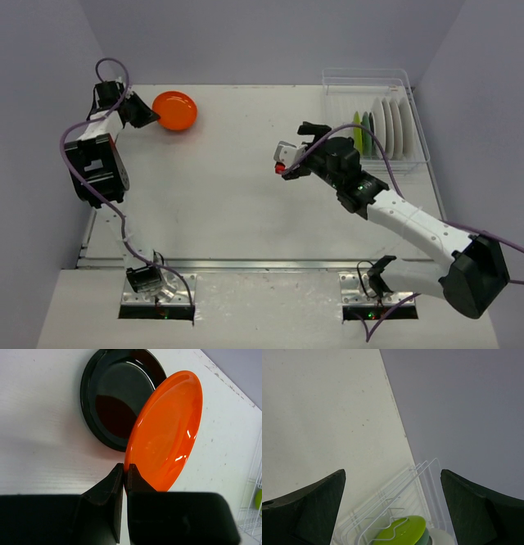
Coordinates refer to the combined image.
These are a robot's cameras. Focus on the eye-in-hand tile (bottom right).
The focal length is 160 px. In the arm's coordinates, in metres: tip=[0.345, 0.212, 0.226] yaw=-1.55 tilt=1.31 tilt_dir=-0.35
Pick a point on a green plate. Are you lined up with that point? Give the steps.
Green plate: at (405, 533)
Where the gripper would land if lowered vertically: (286, 483)
Offset right in the image: about 0.217 m
Offset up in the image: about -0.104 m
Image right, in the arm's axes = (cos(yaw), sin(yaw)) = (cos(-1.55), sin(-1.55)) = (0.021, -1.000)
Image up, in the arm's axes = (-sin(yaw), cos(yaw)) = (1.000, 0.021)
Move = offset right * image right + offset up * image up = 0.217 * (0.021, -1.000) + (-0.104) * (1.000, 0.021) = (-0.099, -0.219) m
Target = tip + move = (0.345, 0.212) + (-0.099, -0.219) = (0.246, -0.007) m
Length of the move = sqrt((-0.099)^2 + (-0.219)^2) = 0.240 m
Lined up (within 0.02 m)? 0.240 >= 0.02, so no
